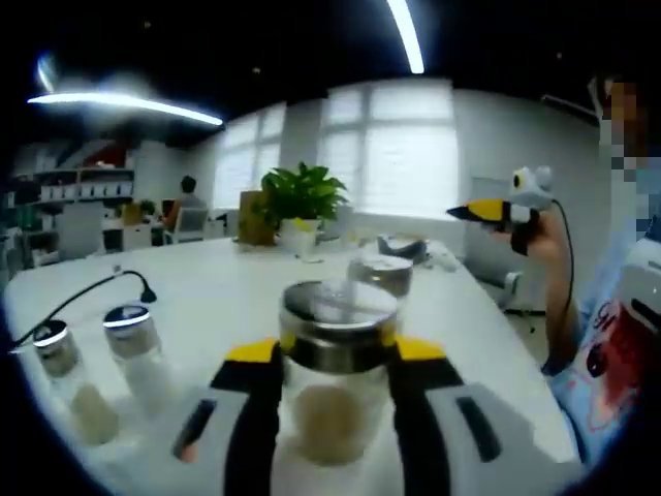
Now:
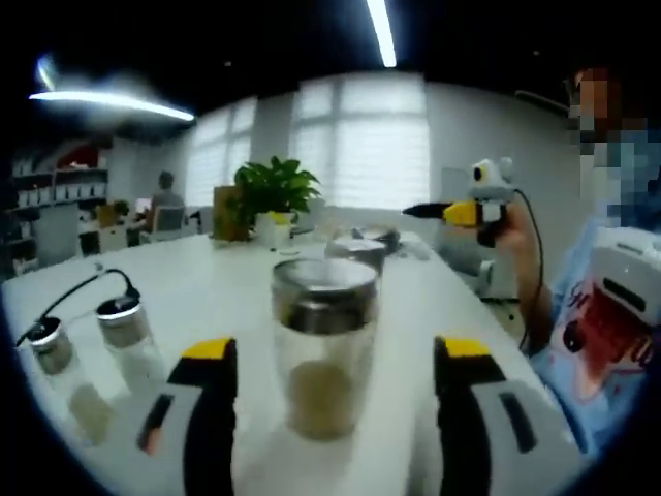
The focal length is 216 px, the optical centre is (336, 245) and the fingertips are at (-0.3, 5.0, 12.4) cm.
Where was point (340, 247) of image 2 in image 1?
[363, 266]
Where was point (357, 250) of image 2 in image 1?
[381, 270]
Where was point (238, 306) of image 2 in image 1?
[257, 315]
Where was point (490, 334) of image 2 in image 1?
[509, 352]
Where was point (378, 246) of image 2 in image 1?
[402, 265]
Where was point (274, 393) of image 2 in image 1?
[285, 411]
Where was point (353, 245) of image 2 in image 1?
[377, 263]
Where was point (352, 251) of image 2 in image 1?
[376, 270]
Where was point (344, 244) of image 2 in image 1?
[368, 261]
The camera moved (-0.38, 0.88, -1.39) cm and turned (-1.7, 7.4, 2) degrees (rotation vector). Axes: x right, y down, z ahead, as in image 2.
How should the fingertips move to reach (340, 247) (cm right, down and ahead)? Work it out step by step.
In image 1: (363, 266)
Lens distortion: small
With the camera's turn undone = (363, 266) rotated by (1.7, -7.4, -2) degrees = (336, 259)
Disparity in y = 259 - 247 = 12 px
Pixels from centre = 259 - 245 = 14 px
Depth = (focal length * move down - pixels from centre * move ahead) / disparity = (216 * 0.88 - 14 * (-1.39)) / 12 = (190.08 - (-19.46)) / 12 = 209.54 / 12 = 17.5 cm
Right of the camera = (x - centre x) * depth / focal length = (340 - 336) * 17.5 / 216 = 0.3 cm
Down from the camera = (y - centre y) * depth / focal length = (247 - 245) * 17.5 / 216 = 0.2 cm
From the fingertips = (right, down, depth) - fingertips = (0.3, 0.2, 17.5) - (-0.3, 5.0, 12.4) = (0.6, -4.8, 5.1) cm
Between the fingers? no
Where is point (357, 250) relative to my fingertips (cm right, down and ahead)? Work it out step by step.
In image 1: (381, 270)
Lens distortion: small
With the camera's turn undone = (381, 270) rotated by (1.7, -7.4, -2) degrees = (353, 262)
Disparity in y = 262 - 250 = 12 px
Pixels from centre = 262 - 245 = 17 px
Depth = (focal length * move down - pixels from centre * move ahead) / disparity = (216 * 0.88 - 17 * (-1.39)) / 12 = (190.08 - (-23.63)) / 12 = 213.71 / 12 = 17.8 cm
Right of the camera = (x - centre x) * depth / focal length = (357 - 336) * 17.8 / 216 = 1.7 cm
Down from the camera = (y - centre y) * depth / focal length = (250 - 245) * 17.8 / 216 = 0.4 cm
From the fingertips = (right, down, depth) - fingertips = (1.7, 0.4, 17.8) - (-0.3, 5.0, 12.4) = (2.0, -4.6, 5.4) cm
Between the fingers? no
